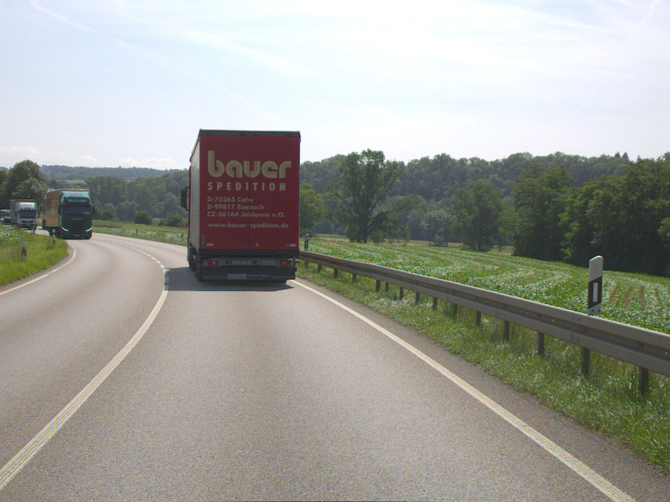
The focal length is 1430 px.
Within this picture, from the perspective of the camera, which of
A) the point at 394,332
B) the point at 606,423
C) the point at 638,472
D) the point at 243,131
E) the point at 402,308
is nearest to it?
the point at 638,472

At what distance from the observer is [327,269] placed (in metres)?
42.6

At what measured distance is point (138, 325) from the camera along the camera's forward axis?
70.9ft

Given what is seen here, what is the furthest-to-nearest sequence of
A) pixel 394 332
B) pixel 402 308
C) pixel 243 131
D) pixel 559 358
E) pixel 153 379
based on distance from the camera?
pixel 243 131 > pixel 402 308 > pixel 394 332 > pixel 559 358 > pixel 153 379

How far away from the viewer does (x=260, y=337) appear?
63.2 feet

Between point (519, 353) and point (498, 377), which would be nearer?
point (498, 377)

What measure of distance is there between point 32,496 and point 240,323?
1387 centimetres

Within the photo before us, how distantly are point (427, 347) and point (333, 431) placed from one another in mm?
7481

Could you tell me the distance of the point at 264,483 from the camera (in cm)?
854

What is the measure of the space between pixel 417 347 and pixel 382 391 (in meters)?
4.87

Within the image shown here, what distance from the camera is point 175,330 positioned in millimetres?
20517

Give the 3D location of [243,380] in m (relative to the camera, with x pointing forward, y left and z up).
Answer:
(14.24, 0.91, -1.28)

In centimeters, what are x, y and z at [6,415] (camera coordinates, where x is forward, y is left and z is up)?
(1146, 263, -131)

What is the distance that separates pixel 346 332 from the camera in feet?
67.2

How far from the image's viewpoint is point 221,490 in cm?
829

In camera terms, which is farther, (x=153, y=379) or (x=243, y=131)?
(x=243, y=131)

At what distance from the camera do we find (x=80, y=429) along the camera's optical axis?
1065 cm

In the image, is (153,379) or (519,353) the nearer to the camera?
(153,379)

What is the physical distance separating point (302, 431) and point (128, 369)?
482cm

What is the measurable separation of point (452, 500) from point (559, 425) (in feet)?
10.9

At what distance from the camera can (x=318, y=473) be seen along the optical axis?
9.01 meters

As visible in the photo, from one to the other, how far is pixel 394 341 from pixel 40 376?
240 inches

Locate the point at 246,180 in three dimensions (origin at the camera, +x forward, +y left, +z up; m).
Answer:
(35.26, 2.19, 1.74)
